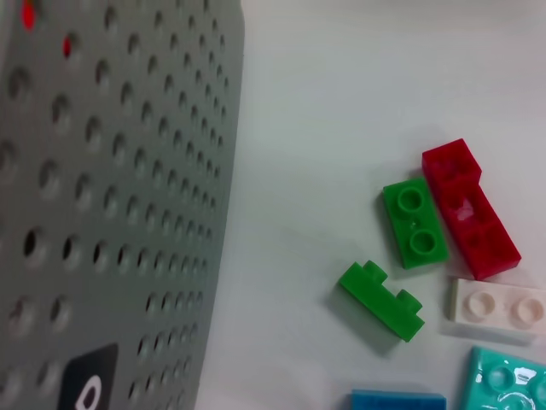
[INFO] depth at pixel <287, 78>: 206 millimetres.
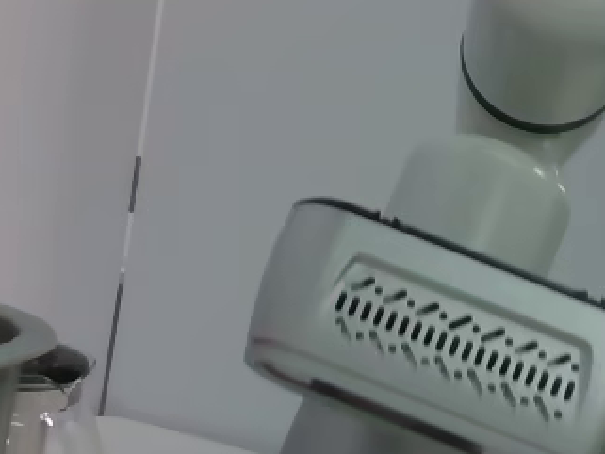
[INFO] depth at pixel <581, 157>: 800 millimetres.
